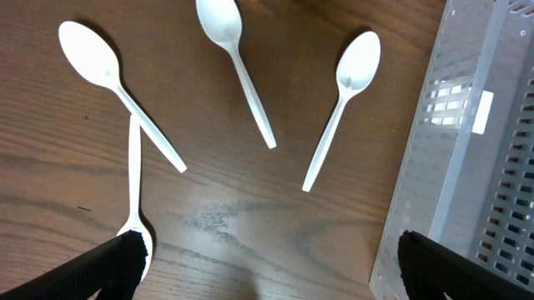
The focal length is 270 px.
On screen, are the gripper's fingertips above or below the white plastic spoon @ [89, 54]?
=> below
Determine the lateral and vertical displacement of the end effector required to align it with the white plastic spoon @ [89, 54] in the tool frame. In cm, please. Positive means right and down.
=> (-16.6, -4.3)
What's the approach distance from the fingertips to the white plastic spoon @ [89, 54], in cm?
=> 19.1
